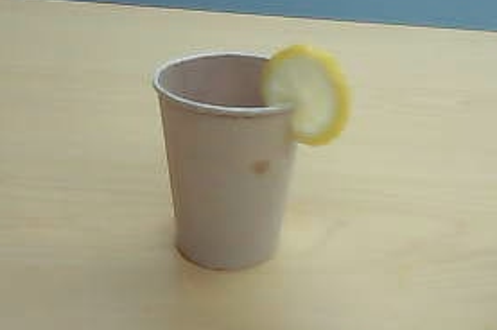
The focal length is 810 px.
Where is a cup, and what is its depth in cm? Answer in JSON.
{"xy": [230, 144], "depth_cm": 37.0}
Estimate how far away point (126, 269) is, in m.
0.399
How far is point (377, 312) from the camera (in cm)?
38.9
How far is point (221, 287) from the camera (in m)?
0.394
